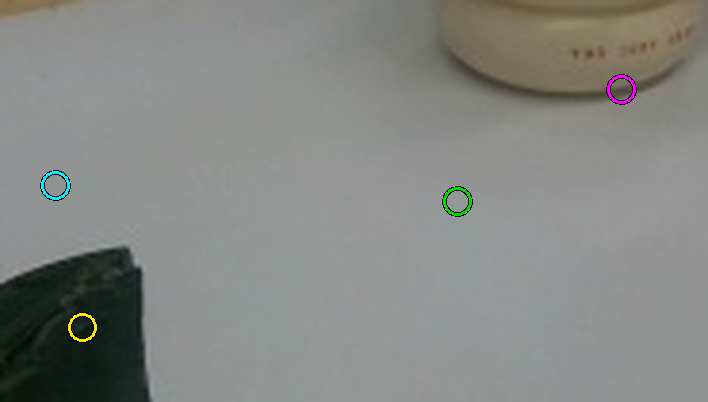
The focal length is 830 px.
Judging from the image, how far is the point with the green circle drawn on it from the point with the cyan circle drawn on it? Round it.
13 cm
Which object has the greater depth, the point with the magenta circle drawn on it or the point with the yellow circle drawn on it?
the point with the magenta circle drawn on it
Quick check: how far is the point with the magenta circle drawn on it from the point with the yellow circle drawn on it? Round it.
26 cm
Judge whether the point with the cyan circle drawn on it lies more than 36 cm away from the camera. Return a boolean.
false
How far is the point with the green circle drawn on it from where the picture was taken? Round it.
25 cm
